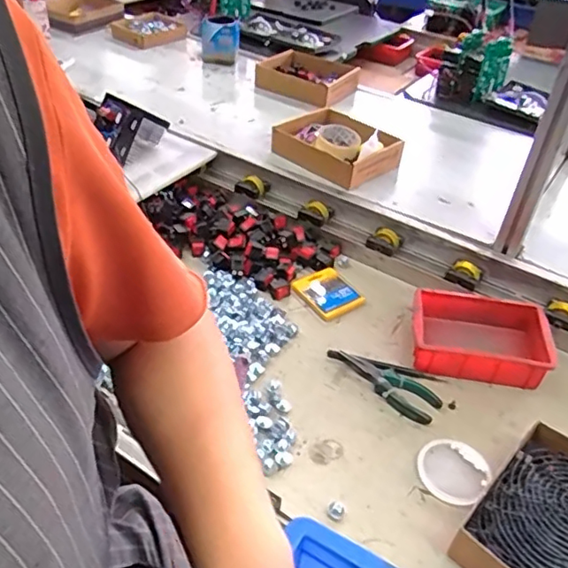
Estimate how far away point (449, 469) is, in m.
0.718
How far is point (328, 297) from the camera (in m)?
0.952
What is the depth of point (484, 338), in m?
0.844
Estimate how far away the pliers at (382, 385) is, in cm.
82.3
